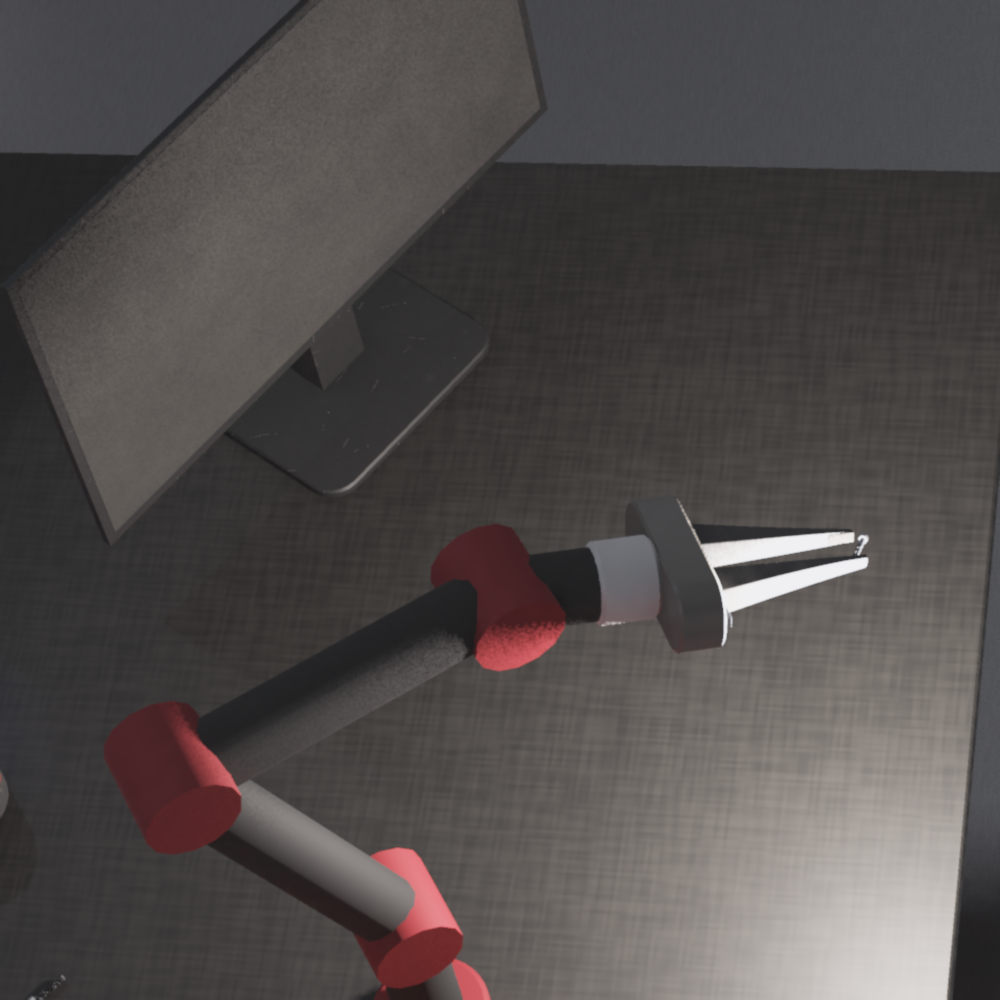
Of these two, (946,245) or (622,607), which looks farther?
(946,245)

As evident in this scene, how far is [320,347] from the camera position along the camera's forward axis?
136.81 inches

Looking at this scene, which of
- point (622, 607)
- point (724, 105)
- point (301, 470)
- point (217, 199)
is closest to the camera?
point (622, 607)

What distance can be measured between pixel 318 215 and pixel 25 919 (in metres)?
0.637

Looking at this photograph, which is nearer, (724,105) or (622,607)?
(622,607)

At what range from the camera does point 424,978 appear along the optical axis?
300.5cm

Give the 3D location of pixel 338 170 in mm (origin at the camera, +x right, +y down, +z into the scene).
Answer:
(-136, -277, 3341)

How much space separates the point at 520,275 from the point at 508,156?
946 millimetres

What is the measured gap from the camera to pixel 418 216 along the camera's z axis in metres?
3.475

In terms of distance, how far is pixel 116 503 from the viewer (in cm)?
332.7

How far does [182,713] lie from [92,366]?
54.6 centimetres

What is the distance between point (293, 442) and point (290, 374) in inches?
2.96

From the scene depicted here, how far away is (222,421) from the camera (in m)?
3.392

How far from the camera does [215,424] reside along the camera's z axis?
3.386 meters

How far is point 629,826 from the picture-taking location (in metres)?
3.227

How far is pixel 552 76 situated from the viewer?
4553 mm

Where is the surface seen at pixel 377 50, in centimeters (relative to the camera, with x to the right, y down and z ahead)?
(-10.2, -37.4, 329.8)
